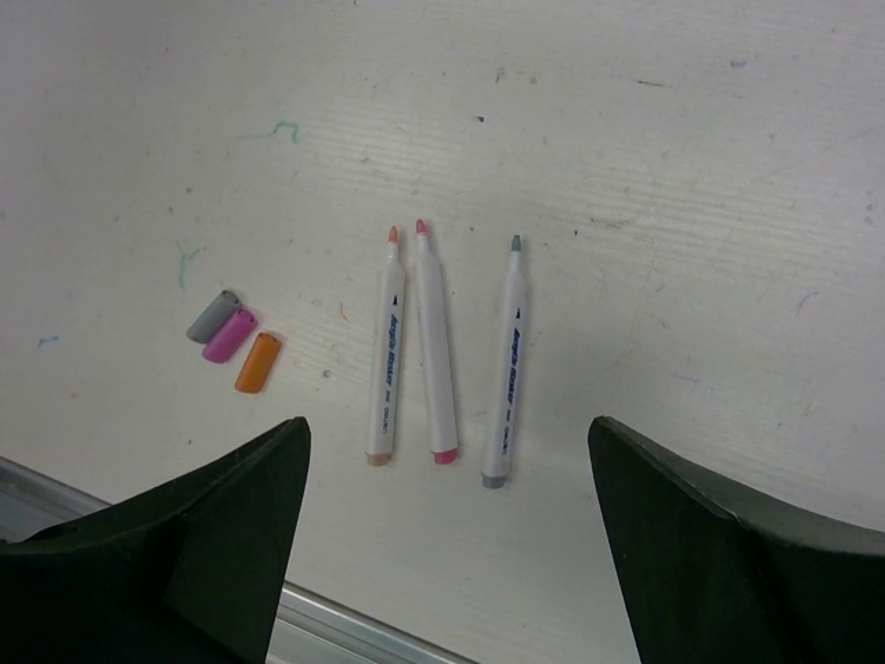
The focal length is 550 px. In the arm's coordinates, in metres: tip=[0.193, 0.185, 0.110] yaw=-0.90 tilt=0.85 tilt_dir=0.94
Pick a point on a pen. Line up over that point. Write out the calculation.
Pen: at (508, 356)
Going straight down, the gripper lands at: (515, 365)
Offset right in the image ≈ -0.004 m
Offset up in the image ≈ 0.005 m
Image right, in the arm's axes = (cos(yaw), sin(yaw)) = (cos(-0.90), sin(-0.90)) = (0.622, -0.783)
Image up, in the arm's axes = (-sin(yaw), cos(yaw)) = (0.783, 0.622)
Move = offset right × image right + offset up × image up = -0.004 × (0.622, -0.783) + 0.005 × (0.783, 0.622) = (0.001, 0.006) m
Target = tip + move = (0.193, 0.185) + (0.001, 0.006) = (0.194, 0.191) m
Length of the move = √(0.001² + 0.006²) = 0.006 m
Already lined up (within 0.02 m)? 0.006 < 0.02, so yes
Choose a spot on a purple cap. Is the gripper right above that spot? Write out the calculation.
Purple cap: at (241, 324)
Going straight down, the gripper lands at: (515, 365)
Offset right in the image ≈ -0.139 m
Offset up in the image ≈ 0.017 m
Image right, in the arm's axes = (cos(yaw), sin(yaw)) = (cos(-0.90), sin(-0.90)) = (0.622, -0.783)
Image up, in the arm's axes = (-sin(yaw), cos(yaw)) = (0.783, 0.622)
Move = offset right × image right + offset up × image up = -0.139 × (0.622, -0.783) + 0.017 × (0.783, 0.622) = (-0.073, 0.119) m
Target = tip + move = (0.193, 0.185) + (-0.073, 0.119) = (0.120, 0.304) m
Length of the move = √((-0.073)² + 0.119²) = 0.140 m
Lined up (within 0.02 m)? 0.140 ≥ 0.02, so no
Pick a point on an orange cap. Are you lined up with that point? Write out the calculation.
Orange cap: at (266, 349)
Going straight down, the gripper lands at: (515, 365)
Offset right in the image ≈ -0.124 m
Offset up in the image ≈ 0.006 m
Image right, in the arm's axes = (cos(yaw), sin(yaw)) = (cos(-0.90), sin(-0.90)) = (0.622, -0.783)
Image up, in the arm's axes = (-sin(yaw), cos(yaw)) = (0.783, 0.622)
Move = offset right × image right + offset up × image up = -0.124 × (0.622, -0.783) + 0.006 × (0.783, 0.622) = (-0.072, 0.101) m
Target = tip + move = (0.193, 0.185) + (-0.072, 0.101) = (0.121, 0.286) m
Length of the move = √((-0.072)² + 0.101²) = 0.124 m
Lined up (within 0.02 m)? 0.124 ≥ 0.02, so no
